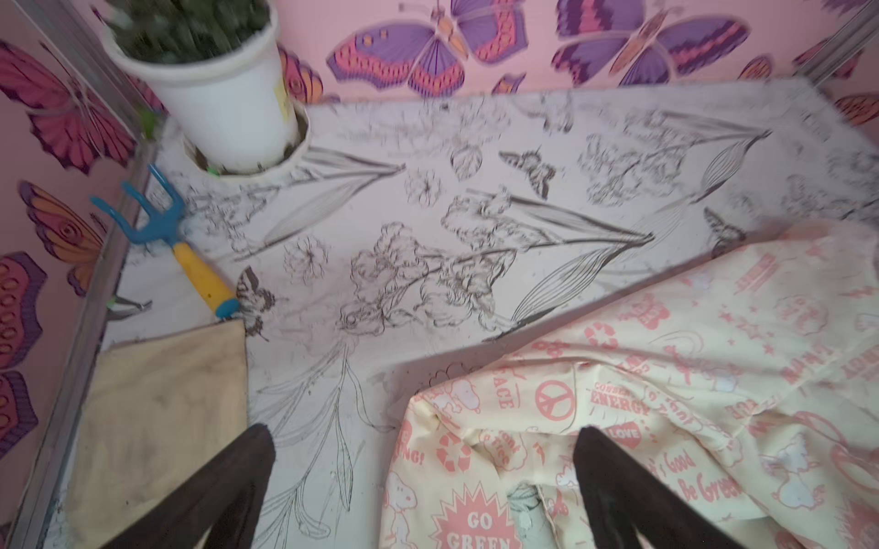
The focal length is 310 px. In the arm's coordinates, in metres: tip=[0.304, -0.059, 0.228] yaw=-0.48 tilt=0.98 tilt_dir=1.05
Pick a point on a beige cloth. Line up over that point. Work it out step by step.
Beige cloth: pixel (157, 404)
Spot straight below the gripper: (414, 449)
Error right in the image ≈ -0.237 m
Error up in the image ≈ 0.035 m
Image right, in the arm's axes = (cos(yaw), sin(yaw)) = (cos(-0.48), sin(-0.48)) = (0.887, -0.462)
Image up, in the arm's axes = (-sin(yaw), cos(yaw)) = (0.462, 0.887)
Move = error right × image right + error up × image up = -0.237 × (0.887, -0.462) + 0.035 × (0.462, 0.887) = (-0.194, 0.141) m
Target = tip + move = (0.304, -0.059) + (-0.194, 0.141) = (0.110, 0.082) m
Length of the move = √((-0.194)² + 0.141²) = 0.240 m
Lined up to begin with (within 0.02 m)? 0.240 ≥ 0.02, so no
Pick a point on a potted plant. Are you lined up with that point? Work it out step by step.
Potted plant: pixel (214, 95)
Spot straight below the gripper: (414, 449)
Error right in the image ≈ -0.209 m
Error up in the image ≈ 0.297 m
Image right, in the arm's axes = (cos(yaw), sin(yaw)) = (cos(-0.48), sin(-0.48)) = (0.887, -0.462)
Image up, in the arm's axes = (-sin(yaw), cos(yaw)) = (0.462, 0.887)
Move = error right × image right + error up × image up = -0.209 × (0.887, -0.462) + 0.297 × (0.462, 0.887) = (-0.048, 0.360) m
Target = tip + move = (0.304, -0.059) + (-0.048, 0.360) = (0.256, 0.301) m
Length of the move = √((-0.048)² + 0.360²) = 0.363 m
Lined up (within 0.02 m)? 0.363 ≥ 0.02, so no
